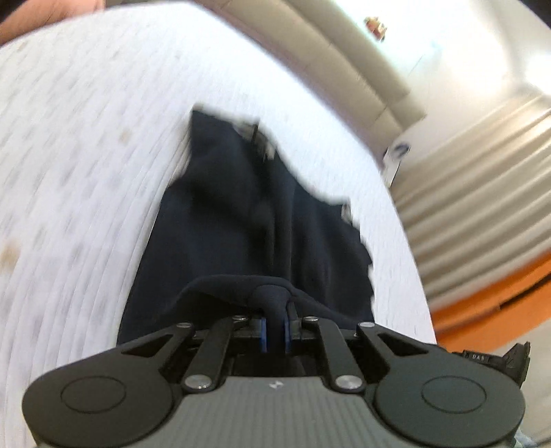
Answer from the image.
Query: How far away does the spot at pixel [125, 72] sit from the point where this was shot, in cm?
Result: 30.2 cm
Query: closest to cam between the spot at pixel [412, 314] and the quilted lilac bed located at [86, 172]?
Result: the quilted lilac bed located at [86, 172]
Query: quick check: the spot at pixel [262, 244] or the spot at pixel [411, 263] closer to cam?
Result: the spot at pixel [262, 244]
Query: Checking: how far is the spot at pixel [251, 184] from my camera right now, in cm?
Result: 37.3 cm
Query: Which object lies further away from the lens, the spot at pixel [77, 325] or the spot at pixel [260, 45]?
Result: the spot at pixel [260, 45]
